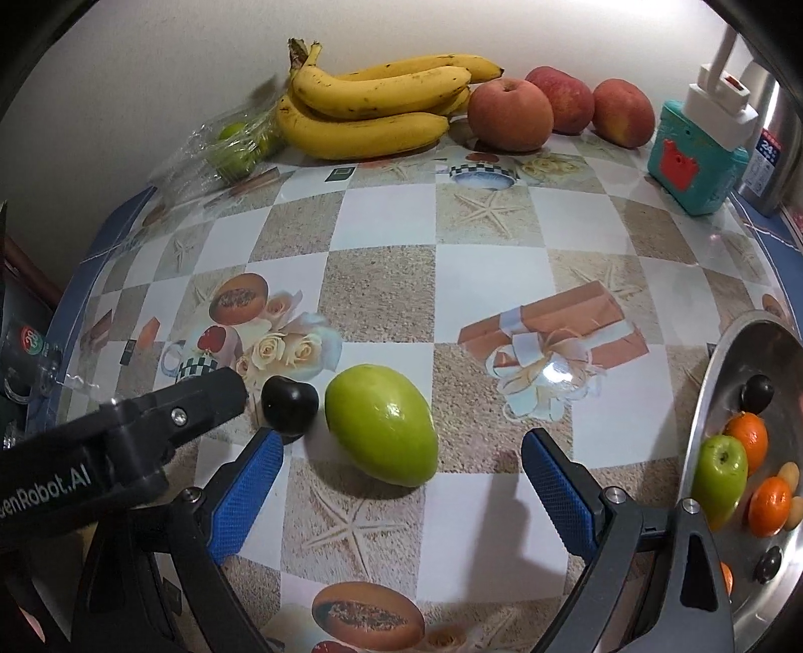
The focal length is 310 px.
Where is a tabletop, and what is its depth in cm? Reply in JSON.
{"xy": [482, 261], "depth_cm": 16.6}
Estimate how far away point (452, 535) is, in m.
0.114
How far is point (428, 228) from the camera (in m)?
0.182
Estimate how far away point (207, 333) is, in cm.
18.3
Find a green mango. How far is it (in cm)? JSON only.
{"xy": [381, 425], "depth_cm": 10.6}
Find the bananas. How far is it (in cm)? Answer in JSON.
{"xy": [371, 105], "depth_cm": 19.4}
